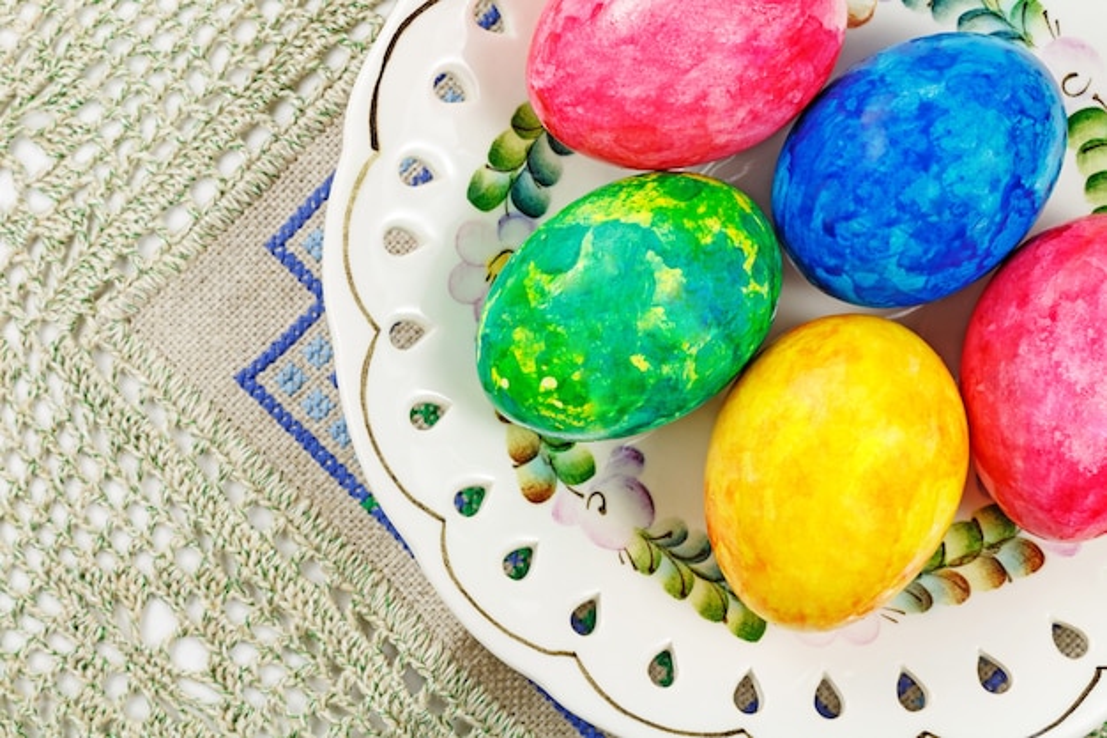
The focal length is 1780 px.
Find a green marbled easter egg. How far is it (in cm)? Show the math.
Location: (628, 307)
Edges: (490, 399), (766, 218)
Apparent size = √((766 − 490)² + (399 − 218)²) = 330 px
True size ≈ 5.7 cm
Distance from the camera = focal length × true size / apparent size = 1780 × 5.7 / 330 = 30.7 cm
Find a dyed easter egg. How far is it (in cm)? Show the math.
Location: (835, 471)
Edges: (778, 623), (892, 322)
Apparent size = √((892 − 778)² + (623 − 322)²) = 322 px
True size ≈ 5.5 cm
Distance from the camera = focal length × true size / apparent size = 1780 × 5.5 / 322 = 30.4 cm
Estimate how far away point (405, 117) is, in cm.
33.2
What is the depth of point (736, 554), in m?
0.313
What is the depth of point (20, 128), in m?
0.382
